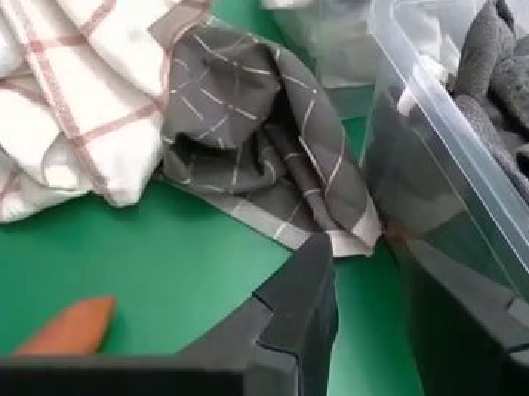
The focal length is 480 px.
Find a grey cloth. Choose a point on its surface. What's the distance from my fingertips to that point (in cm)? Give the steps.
Where the fingertips would meet: at (369, 255), depth ≈ 10.9 cm
Grey cloth: at (260, 154), depth ≈ 32.9 cm
Ahead = object depth − fingertip depth = 32.9 − 10.9 = 22.0 cm
Right of the fingertips ≈ -5.3 cm
Down from the fingertips ≈ -3.1 cm
Straight-line distance = √(ahead² + right² + down²) = √(22.0² + (-5.3)² + (-3.1)²) = 22.8 cm
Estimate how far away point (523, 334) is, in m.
0.064
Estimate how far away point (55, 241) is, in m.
0.298
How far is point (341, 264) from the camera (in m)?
0.314
